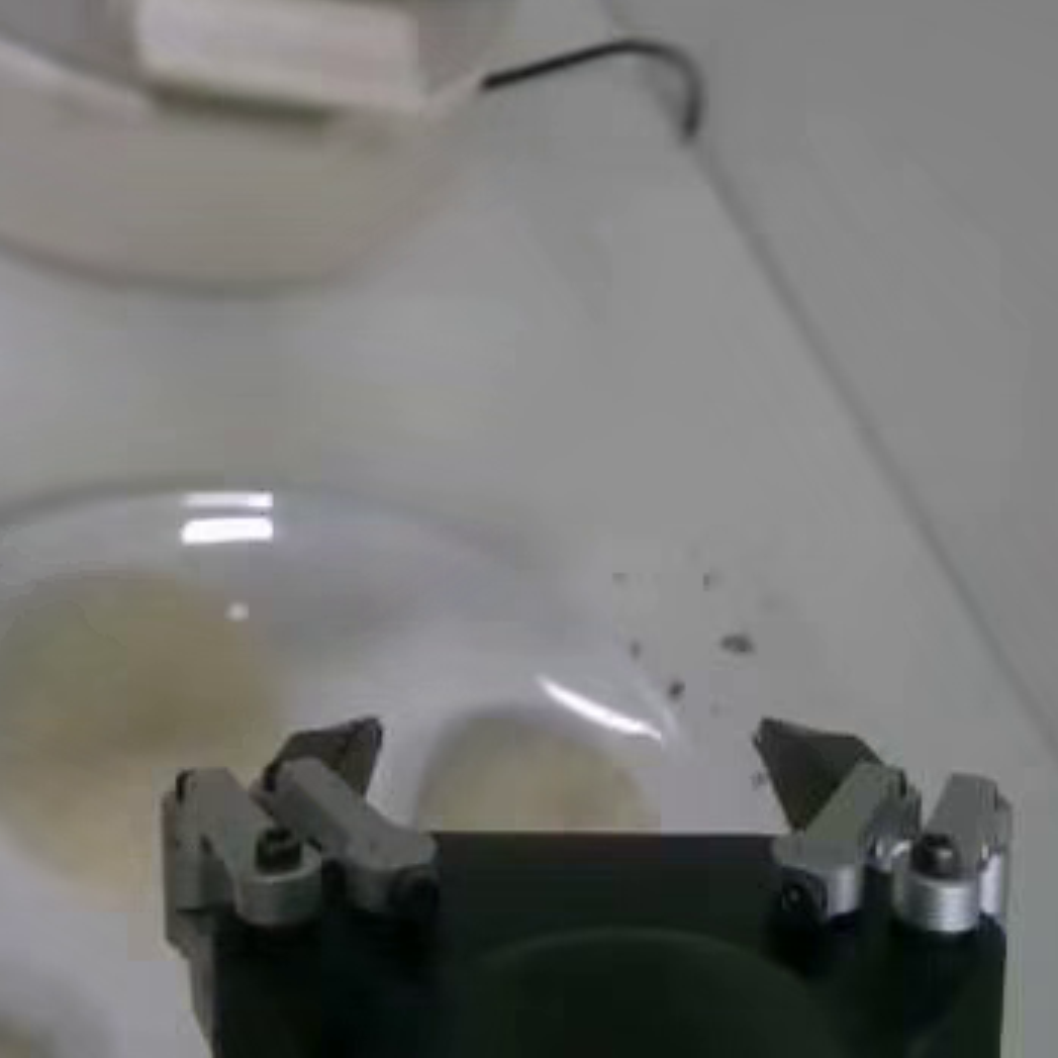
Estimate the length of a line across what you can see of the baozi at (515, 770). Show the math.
Actual size ≈ 7.0 cm
Edge pixels: (425, 770), (626, 770)
Size in the image = 626 - 425 = 201 px
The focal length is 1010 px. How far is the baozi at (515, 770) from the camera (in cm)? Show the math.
Depth = focal length * actual size / size in the image = 1010 * 7.0 / 201 = 35.2 cm
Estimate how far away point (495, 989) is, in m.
0.129
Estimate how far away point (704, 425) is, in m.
0.477
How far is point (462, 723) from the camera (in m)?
0.331
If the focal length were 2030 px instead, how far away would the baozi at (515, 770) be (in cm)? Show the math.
Depth = focal length * actual size / size in the image = 2030 * 7.0 / 201 = 70.7 cm
